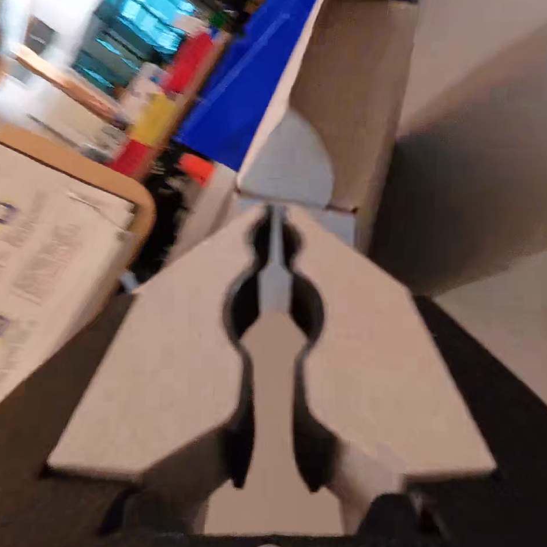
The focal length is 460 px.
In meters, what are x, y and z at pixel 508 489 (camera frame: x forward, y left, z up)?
(0.064, -0.032, -0.029)

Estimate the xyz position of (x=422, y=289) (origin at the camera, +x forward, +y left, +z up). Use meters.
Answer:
(0.233, -0.075, -0.007)

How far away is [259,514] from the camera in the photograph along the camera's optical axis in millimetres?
246

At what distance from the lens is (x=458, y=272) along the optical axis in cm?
22.0

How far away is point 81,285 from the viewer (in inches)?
19.96

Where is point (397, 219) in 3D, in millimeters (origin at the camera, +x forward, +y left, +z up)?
(284, -76, 34)

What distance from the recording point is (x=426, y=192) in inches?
10.76

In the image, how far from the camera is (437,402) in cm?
7.5

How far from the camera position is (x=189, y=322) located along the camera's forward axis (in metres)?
0.090

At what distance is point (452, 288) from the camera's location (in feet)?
0.713

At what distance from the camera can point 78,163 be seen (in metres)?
0.560

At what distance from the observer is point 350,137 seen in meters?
0.198
